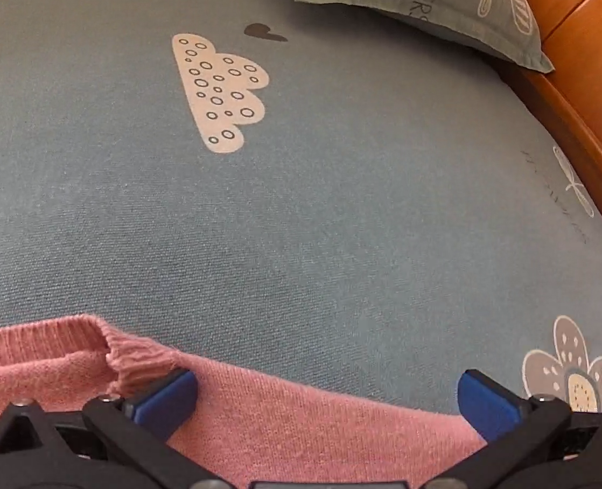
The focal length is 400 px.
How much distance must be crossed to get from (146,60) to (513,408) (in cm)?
27.7

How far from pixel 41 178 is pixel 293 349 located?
0.144m

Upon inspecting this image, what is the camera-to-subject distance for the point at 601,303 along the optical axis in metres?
0.325

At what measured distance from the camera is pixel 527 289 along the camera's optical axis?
0.897 ft

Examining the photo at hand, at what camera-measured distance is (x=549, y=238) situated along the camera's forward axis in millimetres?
337

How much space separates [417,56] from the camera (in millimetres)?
439

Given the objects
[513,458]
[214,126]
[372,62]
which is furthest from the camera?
[372,62]

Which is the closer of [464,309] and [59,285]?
[59,285]

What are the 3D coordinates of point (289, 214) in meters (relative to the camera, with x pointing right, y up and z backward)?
(-0.006, 0.016, -0.210)

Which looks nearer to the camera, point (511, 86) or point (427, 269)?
point (427, 269)

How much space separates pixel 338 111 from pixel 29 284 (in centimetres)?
23.4

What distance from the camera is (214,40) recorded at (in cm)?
28.2

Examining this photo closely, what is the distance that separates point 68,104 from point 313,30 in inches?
10.16

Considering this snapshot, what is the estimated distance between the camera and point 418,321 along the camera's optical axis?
20.7cm

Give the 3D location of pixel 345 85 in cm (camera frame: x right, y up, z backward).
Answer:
(3.6, 13.4, -31.7)

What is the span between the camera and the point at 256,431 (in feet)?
0.435

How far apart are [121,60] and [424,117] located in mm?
259

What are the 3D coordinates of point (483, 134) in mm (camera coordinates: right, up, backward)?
(193, 121, -389)

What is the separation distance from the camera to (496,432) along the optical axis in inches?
3.99

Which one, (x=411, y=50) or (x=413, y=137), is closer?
(x=413, y=137)

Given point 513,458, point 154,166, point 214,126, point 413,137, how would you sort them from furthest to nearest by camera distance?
point 413,137 → point 214,126 → point 154,166 → point 513,458

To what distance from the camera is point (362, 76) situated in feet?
1.117

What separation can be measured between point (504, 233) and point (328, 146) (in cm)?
16.4
